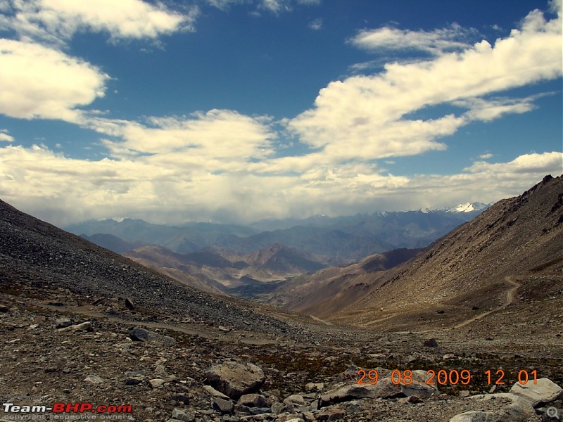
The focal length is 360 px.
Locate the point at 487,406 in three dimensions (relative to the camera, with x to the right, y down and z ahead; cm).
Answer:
(906, 860, 1574)

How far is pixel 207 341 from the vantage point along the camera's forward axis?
34.1 metres

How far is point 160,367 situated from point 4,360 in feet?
26.4

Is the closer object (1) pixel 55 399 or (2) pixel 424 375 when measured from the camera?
(1) pixel 55 399

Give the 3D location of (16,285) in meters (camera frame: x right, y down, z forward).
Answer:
(-29.96, 8.47, 40.44)

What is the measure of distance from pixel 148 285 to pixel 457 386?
47127 millimetres

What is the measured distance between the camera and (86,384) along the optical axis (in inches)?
678

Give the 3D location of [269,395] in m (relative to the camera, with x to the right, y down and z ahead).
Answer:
(-0.67, 10.65, 20.61)

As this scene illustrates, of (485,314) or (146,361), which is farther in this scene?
(485,314)

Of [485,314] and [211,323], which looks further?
[485,314]

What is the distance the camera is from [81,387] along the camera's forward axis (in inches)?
664

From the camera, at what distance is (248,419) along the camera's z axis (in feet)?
56.1

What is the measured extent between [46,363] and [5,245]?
1721 inches

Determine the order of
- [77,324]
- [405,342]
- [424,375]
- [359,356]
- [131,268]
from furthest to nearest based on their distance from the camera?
1. [131,268]
2. [405,342]
3. [359,356]
4. [77,324]
5. [424,375]

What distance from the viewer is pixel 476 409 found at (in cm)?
1555

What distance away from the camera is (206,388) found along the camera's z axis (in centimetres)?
1930

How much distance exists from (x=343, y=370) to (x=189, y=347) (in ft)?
40.6

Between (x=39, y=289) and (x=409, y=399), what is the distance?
4154 centimetres

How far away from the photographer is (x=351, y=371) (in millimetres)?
24906

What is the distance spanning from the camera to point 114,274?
5597 centimetres

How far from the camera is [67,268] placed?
2062 inches

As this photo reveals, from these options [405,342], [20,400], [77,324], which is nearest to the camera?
[20,400]

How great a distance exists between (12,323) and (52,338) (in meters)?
4.39
